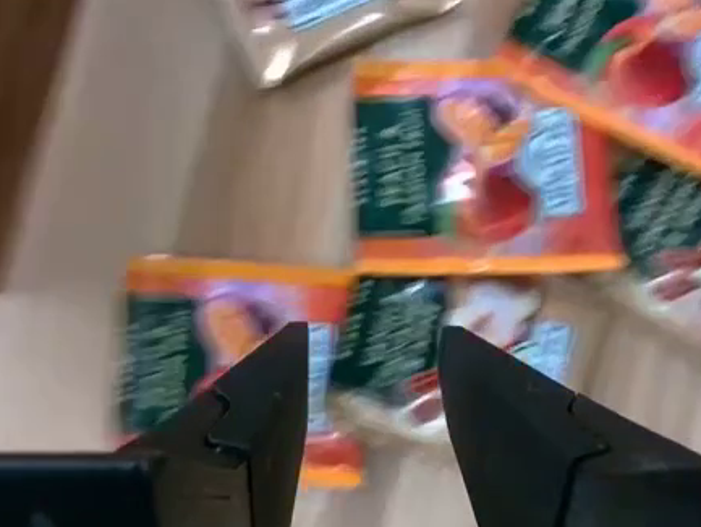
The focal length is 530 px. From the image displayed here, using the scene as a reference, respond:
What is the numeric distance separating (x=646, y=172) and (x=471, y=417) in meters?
0.11

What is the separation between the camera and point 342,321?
158 mm

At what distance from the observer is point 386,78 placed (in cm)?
16.1

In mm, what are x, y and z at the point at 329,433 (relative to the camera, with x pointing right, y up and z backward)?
(-7, -52, -159)

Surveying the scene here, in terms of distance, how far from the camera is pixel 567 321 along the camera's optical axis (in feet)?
0.52

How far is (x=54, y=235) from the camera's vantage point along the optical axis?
165 millimetres

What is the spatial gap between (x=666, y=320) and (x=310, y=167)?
0.12 meters

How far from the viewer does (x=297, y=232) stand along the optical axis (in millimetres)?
163

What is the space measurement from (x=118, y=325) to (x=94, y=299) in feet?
0.04

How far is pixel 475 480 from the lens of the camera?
0.09 m

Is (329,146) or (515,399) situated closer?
(515,399)

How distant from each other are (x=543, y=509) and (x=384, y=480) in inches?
4.02

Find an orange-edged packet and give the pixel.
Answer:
(227, 354)

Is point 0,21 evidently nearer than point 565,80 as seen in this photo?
Yes

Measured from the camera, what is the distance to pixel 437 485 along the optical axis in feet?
0.53

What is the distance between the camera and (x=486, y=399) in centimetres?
8.1

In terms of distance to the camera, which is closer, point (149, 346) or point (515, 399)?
point (515, 399)

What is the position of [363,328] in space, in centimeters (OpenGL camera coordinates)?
(0.4, -1.9, -15.8)
